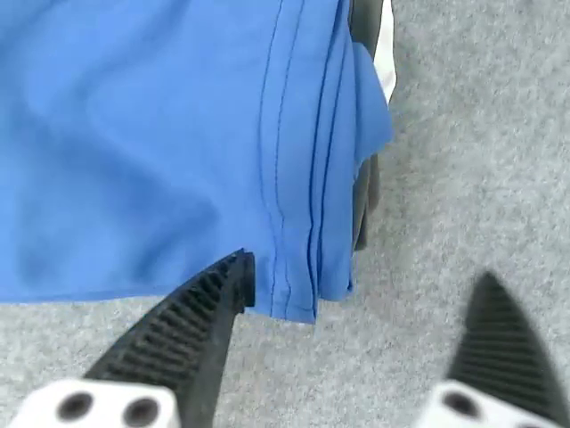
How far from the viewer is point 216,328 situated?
0.331 ft

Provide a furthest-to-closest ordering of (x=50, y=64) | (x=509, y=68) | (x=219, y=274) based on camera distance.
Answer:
(x=509, y=68) > (x=50, y=64) > (x=219, y=274)

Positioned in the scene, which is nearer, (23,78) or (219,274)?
(219,274)

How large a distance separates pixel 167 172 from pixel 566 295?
0.26 meters

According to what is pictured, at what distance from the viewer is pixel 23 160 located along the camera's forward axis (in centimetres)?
15.2

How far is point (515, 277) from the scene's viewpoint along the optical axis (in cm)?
25.7

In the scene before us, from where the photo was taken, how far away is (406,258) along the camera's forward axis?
0.809ft

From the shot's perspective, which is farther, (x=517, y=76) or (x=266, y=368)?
(x=266, y=368)

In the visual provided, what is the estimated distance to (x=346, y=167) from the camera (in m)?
0.14

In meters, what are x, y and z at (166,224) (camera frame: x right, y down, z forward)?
(-0.044, 0.006, 0.156)

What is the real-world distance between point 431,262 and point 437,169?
0.06 m

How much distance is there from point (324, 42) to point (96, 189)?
0.10 m

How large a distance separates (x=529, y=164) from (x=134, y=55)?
220 millimetres

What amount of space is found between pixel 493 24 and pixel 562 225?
0.13 m

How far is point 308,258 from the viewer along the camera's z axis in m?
0.15

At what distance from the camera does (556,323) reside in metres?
0.27

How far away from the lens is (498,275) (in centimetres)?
25.6

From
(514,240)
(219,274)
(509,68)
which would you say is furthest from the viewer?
(514,240)

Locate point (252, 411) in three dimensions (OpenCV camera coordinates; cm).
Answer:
(-1.8, 13.1, 26.3)

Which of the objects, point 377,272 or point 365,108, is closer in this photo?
point 365,108

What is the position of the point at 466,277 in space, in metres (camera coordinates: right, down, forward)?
(0.116, 0.043, 0.254)

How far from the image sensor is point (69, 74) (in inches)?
5.83

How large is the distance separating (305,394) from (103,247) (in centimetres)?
17.0
